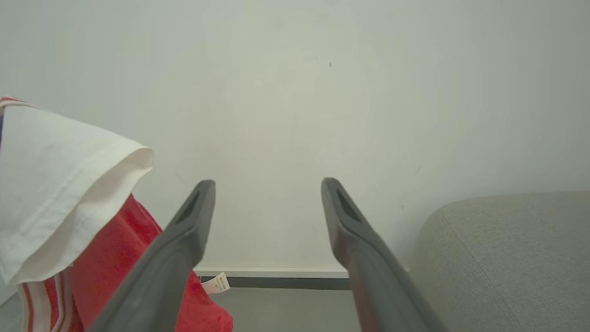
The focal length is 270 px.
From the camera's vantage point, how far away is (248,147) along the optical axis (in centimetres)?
62.3

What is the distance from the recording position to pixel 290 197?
2.143 feet

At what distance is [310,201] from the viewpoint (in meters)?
0.65

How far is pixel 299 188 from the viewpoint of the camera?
0.64 m

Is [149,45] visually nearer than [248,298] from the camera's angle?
Yes

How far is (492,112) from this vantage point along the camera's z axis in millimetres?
546

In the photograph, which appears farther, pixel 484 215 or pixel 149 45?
pixel 149 45

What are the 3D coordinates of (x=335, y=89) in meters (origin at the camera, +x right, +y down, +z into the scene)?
(0.083, -0.158, 0.563)

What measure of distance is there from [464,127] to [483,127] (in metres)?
0.04

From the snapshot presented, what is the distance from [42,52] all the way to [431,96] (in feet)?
2.95

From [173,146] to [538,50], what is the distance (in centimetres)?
77.6

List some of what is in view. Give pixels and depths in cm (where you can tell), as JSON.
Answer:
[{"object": "small white tag", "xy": [216, 283]}, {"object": "pale wall", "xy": [278, 73], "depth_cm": 56.5}, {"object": "baseboard", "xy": [278, 281], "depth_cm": 75.0}]

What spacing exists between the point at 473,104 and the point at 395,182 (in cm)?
21.3

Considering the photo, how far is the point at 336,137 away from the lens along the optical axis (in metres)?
0.59

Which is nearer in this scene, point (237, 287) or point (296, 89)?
point (296, 89)

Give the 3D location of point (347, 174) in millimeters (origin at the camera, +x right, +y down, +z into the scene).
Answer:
(120, 20, 619)

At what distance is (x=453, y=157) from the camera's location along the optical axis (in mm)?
582

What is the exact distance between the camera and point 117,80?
0.60 m
